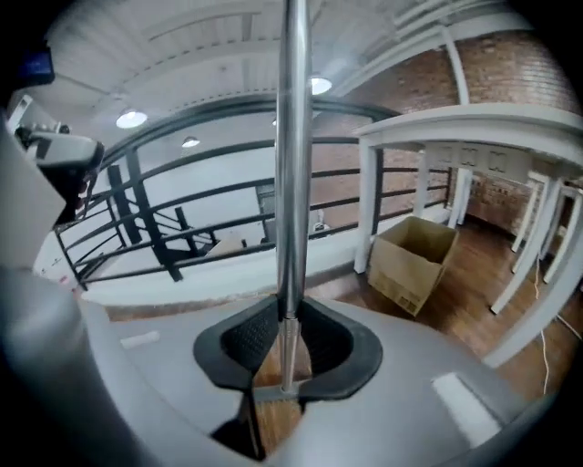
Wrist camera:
- camera distance difference the spot at column 393, row 260 vs the cardboard box at column 414, row 260: 8.0 cm.
- camera distance difference the spot at column 386, row 152 vs the spot at column 183, row 266: 125.5 cm.
- camera distance difference the spot at column 233, row 122 vs the spot at column 409, row 163: 235.0 cm.
- the spot at column 329, row 239 compared to the spot at column 360, row 235, nearer: The spot at column 360, row 235.
